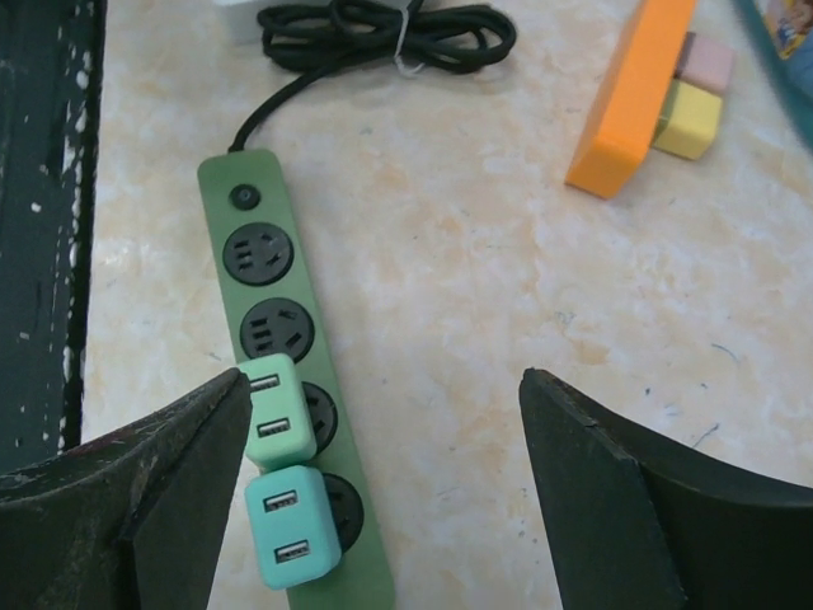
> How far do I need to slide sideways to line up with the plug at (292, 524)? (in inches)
1.4 inches left
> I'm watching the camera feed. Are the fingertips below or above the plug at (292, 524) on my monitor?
above
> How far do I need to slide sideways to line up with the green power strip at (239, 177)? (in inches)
3.4 inches left
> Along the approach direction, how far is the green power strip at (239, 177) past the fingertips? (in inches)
6.7 inches
